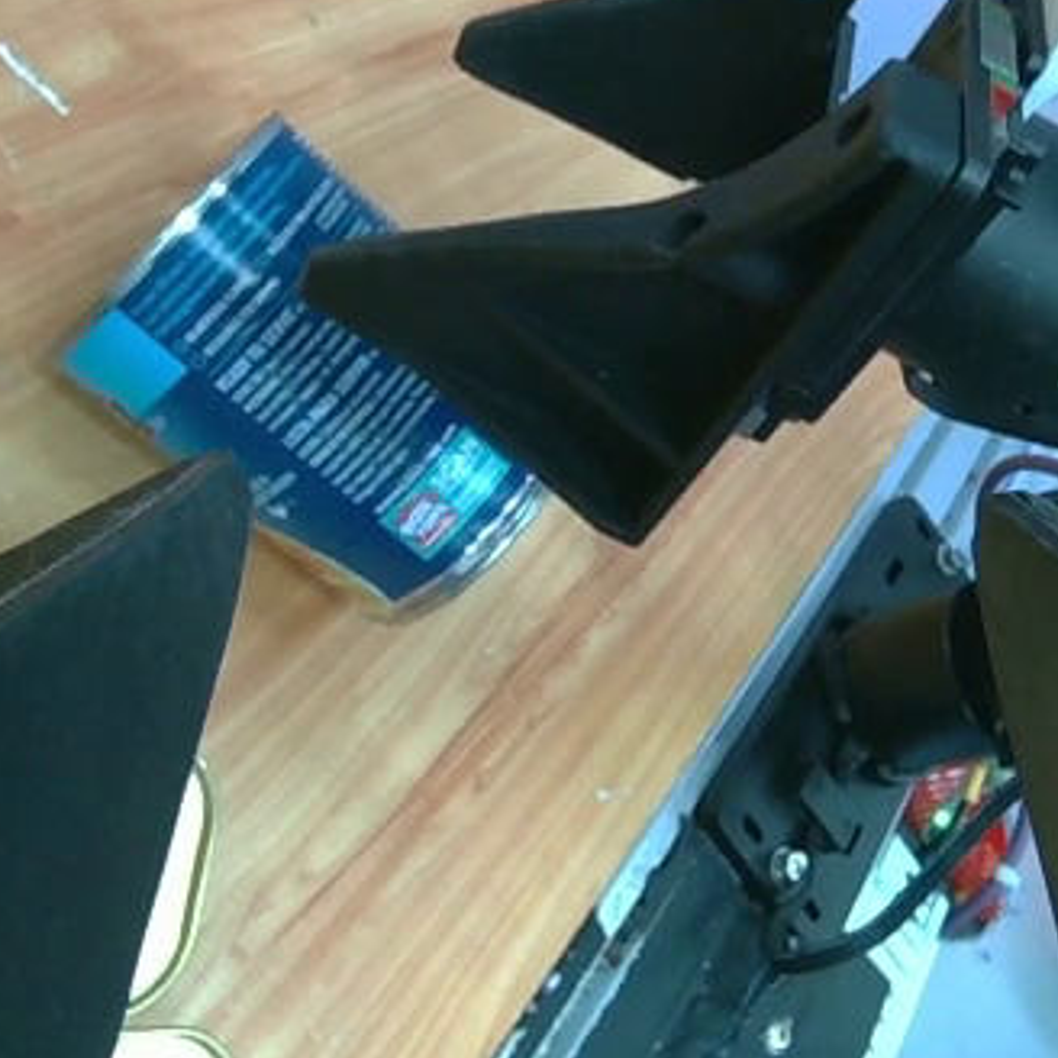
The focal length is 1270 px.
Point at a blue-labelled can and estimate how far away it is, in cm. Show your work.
Position in the image: (201, 346)
Edge pixels: (163, 235), (503, 547)
Span in the image = √((503 - 163)² + (547 - 235)²) = 461 px
Physical span ≈ 10.7 cm
Distance from the camera = focal length · physical span / span in the image = 1270 · 10.7 / 461 = 29.5 cm
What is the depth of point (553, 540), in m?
0.424
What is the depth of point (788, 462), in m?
0.522
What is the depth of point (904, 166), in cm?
17.5
